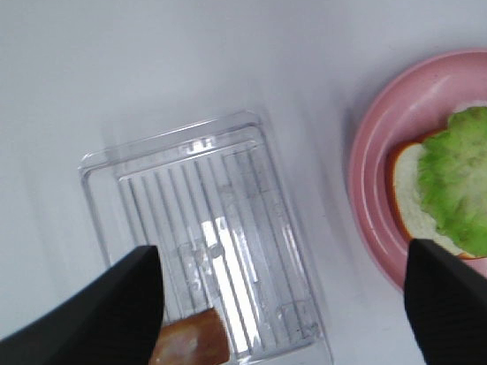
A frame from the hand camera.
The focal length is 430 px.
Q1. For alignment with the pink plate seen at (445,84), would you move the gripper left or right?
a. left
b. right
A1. b

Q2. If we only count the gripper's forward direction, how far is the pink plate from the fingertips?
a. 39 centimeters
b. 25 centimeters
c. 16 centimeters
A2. b

